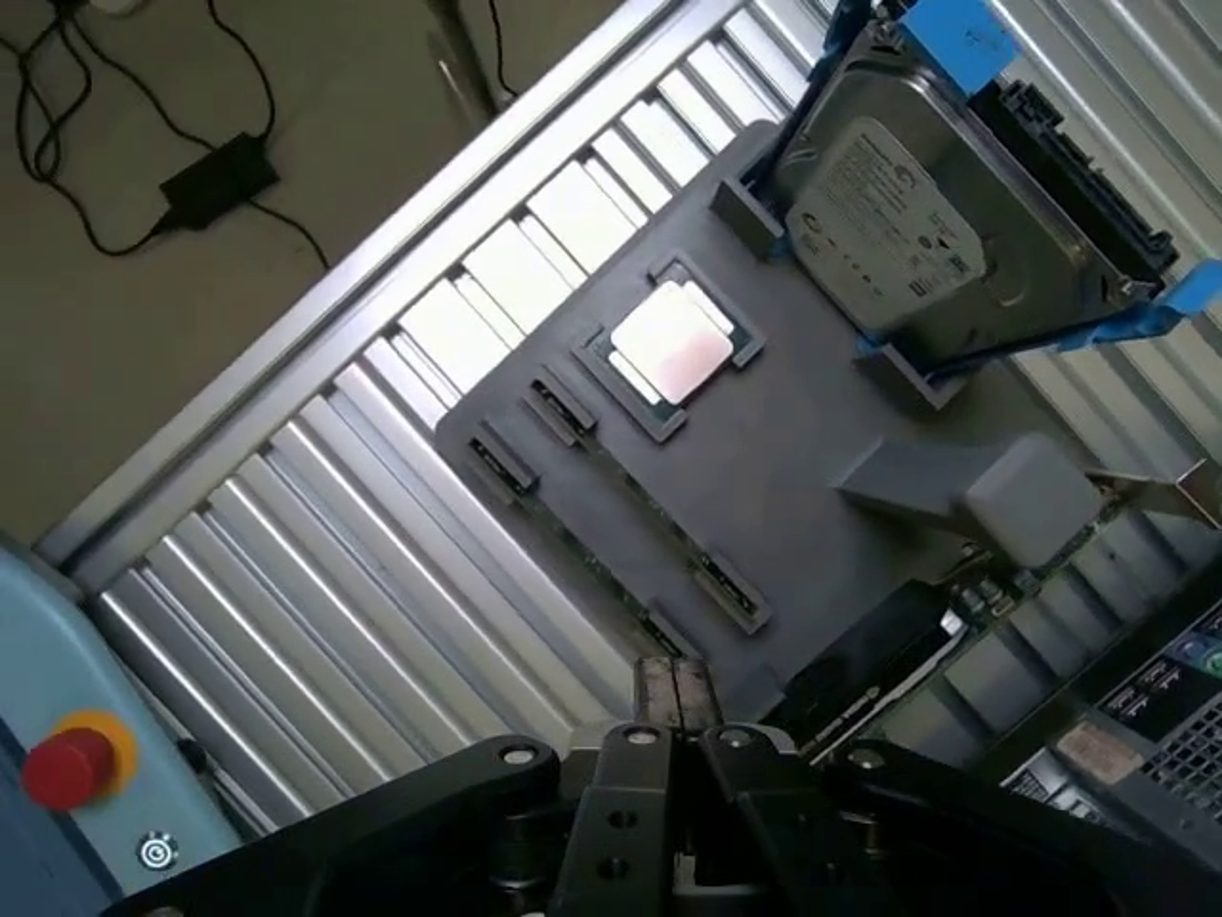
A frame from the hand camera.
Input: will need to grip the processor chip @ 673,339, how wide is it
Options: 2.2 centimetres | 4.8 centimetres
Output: 4.8 centimetres
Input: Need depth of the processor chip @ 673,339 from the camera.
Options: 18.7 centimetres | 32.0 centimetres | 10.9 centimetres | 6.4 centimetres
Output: 32.0 centimetres
